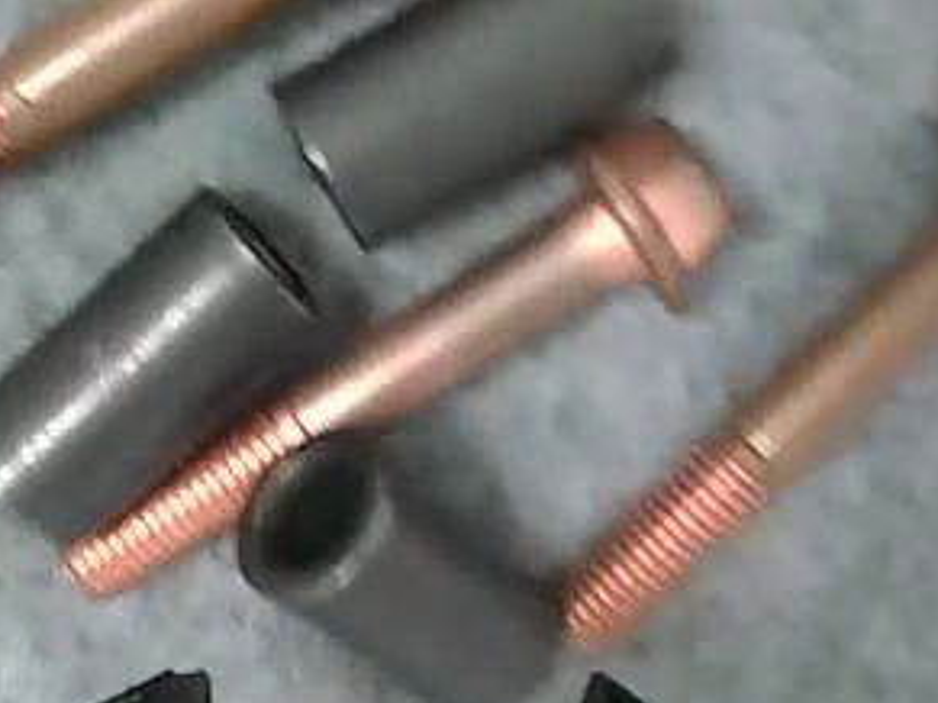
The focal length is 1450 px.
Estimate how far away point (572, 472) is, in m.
0.163
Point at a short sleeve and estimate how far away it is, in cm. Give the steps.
Location: (359, 575)
Edge pixels: (349, 651), (457, 515)
Size in pixels = √((457 - 349)² + (651 - 515)²) = 174 px
Physical size ≈ 1.8 cm
Distance = focal length · physical size / size in pixels = 1450 · 1.8 / 174 = 15.0 cm
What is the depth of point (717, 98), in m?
0.150
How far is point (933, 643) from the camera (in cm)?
17.8
